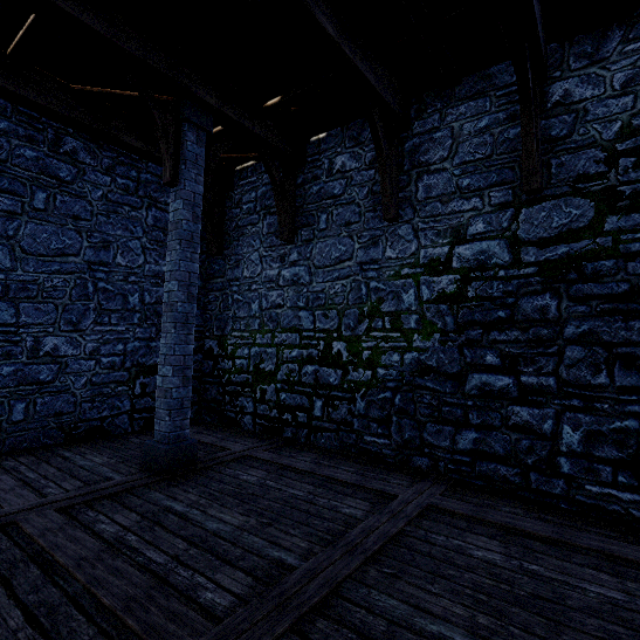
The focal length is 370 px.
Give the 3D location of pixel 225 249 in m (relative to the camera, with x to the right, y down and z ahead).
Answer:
(-2.24, -1.68, 8.84)

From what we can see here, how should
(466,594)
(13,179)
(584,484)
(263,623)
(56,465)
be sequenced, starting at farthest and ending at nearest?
(13,179), (56,465), (584,484), (466,594), (263,623)

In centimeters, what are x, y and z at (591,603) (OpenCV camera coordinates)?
(194, 201, 272)

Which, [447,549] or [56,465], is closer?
[447,549]

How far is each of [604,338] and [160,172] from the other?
28.1ft

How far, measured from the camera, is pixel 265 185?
8187 mm

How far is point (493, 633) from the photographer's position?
7.91 ft

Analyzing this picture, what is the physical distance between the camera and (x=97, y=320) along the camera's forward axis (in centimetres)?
712

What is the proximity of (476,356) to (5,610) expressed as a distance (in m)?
5.26

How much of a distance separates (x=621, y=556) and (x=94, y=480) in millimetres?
5720

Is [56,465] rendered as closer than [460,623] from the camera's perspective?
No

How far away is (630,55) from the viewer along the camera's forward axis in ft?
14.7

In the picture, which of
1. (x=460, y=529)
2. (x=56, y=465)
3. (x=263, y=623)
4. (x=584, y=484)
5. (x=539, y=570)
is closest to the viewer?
(x=263, y=623)

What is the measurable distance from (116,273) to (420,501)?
6735mm

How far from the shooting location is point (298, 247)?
7.47 metres

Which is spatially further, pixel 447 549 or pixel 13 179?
pixel 13 179

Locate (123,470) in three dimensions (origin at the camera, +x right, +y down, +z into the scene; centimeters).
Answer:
(-271, 207, 523)

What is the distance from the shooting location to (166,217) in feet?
27.2

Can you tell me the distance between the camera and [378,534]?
11.8 ft

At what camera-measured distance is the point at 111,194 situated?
7.36m

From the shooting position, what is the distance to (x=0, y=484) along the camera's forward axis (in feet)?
14.9

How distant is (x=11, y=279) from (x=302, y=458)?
5541 millimetres

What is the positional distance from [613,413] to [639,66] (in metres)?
4.15
